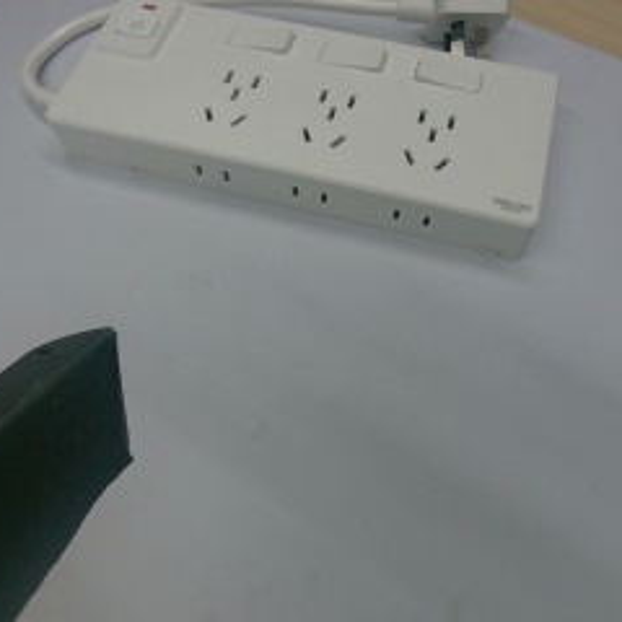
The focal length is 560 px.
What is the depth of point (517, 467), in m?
0.20
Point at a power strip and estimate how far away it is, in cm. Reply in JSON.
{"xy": [384, 136], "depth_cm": 23.4}
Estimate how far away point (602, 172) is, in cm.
25.6
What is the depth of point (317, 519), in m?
0.19
